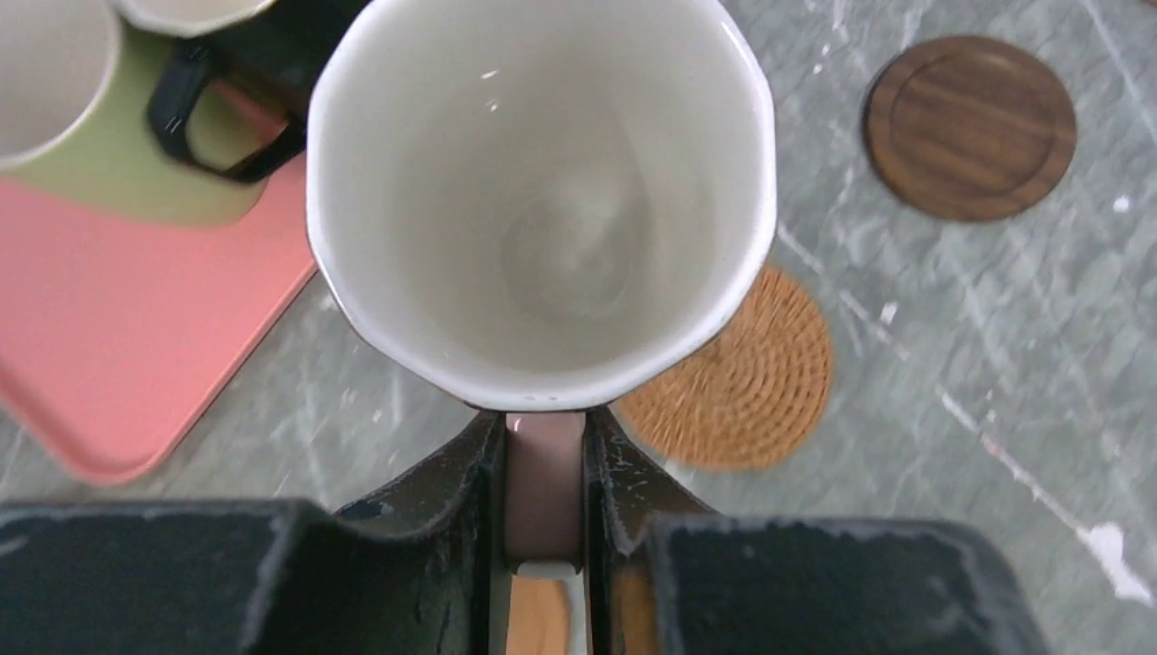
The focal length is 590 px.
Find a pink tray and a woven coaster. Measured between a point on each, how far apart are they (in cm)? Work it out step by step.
Pink tray: at (123, 341), depth ≈ 29.4 cm
Woven coaster: at (764, 369), depth ≈ 25.8 cm
Offset across the image ≈ 31.1 cm
Depth offset = 29.4 − 25.8 = 3.6 cm
Total distance = √(offset across the image² + depth offset²) = √(31.1² + 3.6²) = 31.3 cm
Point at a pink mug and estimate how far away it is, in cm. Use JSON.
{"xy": [546, 204], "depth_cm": 15.5}
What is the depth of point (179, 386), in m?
0.287
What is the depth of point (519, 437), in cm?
11.0
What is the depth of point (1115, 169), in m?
0.260
